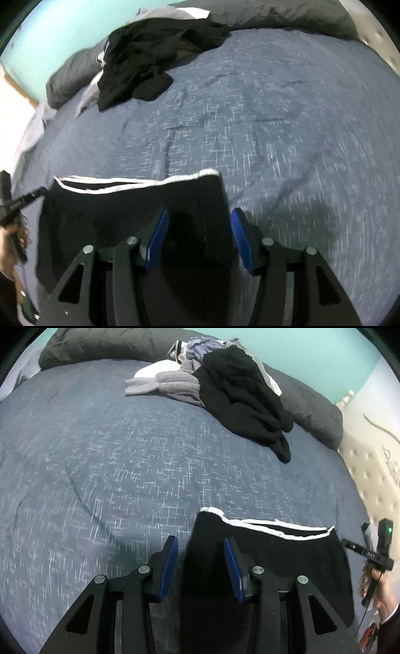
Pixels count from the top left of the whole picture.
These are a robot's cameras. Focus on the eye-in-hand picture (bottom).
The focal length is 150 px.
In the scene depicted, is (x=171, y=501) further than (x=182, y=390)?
No

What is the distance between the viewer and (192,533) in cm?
15.8

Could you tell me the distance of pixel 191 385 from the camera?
0.932ft

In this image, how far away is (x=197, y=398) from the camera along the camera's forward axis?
0.971 feet

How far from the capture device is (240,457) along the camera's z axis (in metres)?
0.261

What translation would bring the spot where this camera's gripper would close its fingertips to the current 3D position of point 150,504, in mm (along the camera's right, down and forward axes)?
(-53, -30, 26)

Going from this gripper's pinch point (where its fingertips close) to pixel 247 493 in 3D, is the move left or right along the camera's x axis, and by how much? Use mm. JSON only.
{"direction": "right", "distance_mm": 71}

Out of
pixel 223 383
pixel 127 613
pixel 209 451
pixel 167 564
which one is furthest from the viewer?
pixel 223 383

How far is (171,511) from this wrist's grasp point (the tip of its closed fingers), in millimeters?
49

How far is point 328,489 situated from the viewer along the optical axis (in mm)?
416

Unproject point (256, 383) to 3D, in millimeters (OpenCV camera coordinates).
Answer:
(162, -335, 332)

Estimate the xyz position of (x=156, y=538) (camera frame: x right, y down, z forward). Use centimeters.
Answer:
(-4.3, 3.7, 14.1)

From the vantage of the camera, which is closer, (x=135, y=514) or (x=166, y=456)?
(x=135, y=514)

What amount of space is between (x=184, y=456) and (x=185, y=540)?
4.53 inches

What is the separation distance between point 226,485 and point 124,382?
1.147 ft

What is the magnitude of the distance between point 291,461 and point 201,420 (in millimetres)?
273

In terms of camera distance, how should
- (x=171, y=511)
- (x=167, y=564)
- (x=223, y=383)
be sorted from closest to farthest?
(x=167, y=564)
(x=171, y=511)
(x=223, y=383)

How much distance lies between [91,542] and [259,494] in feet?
0.772

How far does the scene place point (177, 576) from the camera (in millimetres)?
131

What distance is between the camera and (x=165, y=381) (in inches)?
10.42

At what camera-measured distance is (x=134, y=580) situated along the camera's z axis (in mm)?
67

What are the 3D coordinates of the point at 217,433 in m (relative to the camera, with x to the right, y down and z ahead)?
(0.032, -0.123, 0.269)

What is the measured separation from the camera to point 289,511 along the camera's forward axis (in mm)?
249

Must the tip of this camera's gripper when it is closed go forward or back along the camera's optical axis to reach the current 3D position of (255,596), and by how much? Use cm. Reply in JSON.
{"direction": "back", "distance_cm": 6.9}

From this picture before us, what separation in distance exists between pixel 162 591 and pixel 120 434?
0.209 metres

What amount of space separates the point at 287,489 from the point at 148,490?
269 millimetres
